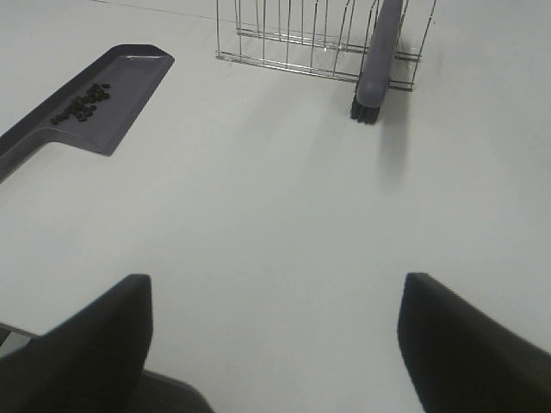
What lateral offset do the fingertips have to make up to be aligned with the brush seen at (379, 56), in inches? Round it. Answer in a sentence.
Seen from the wrist camera, the brush seen at (379, 56) is offset from the fingertips by 5 inches to the right.
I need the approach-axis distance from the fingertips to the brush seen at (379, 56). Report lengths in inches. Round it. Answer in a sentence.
Ignoring sideways offset, the brush seen at (379, 56) is ahead of the fingertips along the approach axis by 15 inches.
